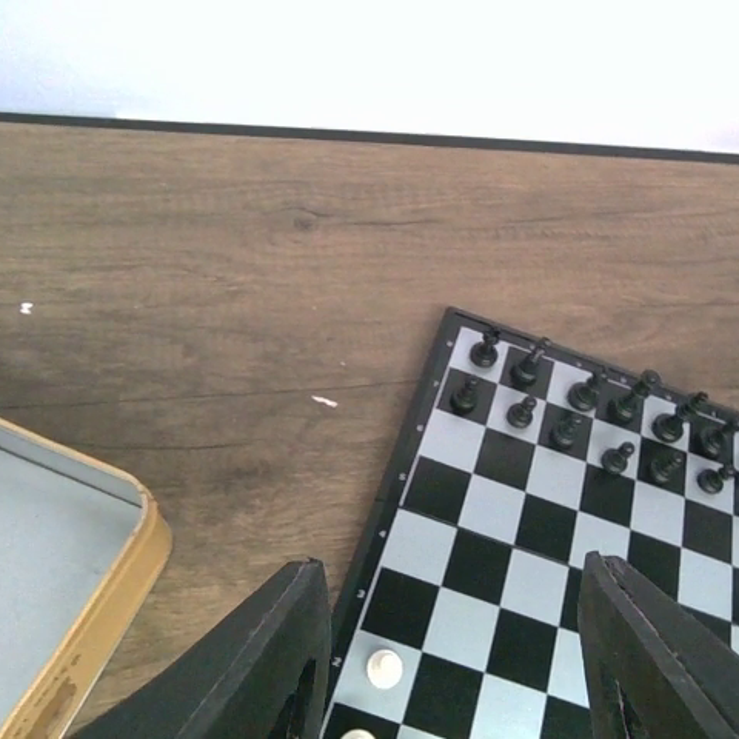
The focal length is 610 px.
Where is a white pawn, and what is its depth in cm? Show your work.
Location: (382, 668)
Edge pixels: (384, 650), (384, 688)
Size in the image = 688 - 650 = 38 px
True size: about 1.6 cm
Distance from the camera = focal length * true size / size in the image = 610 * 1.6 / 38 = 25.7 cm
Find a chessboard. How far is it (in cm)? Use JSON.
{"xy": [541, 454], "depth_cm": 35.3}
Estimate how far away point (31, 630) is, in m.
0.269
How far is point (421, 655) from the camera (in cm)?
28.3
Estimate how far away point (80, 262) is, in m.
0.374
